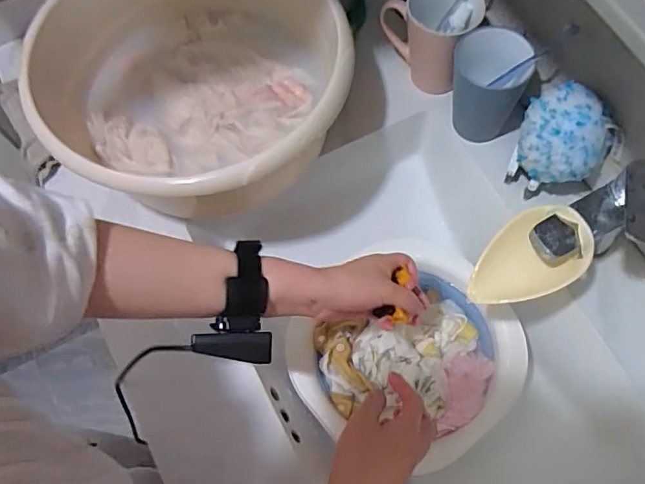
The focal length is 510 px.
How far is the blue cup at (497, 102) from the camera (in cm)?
61.9
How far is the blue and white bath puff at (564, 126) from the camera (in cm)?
56.0
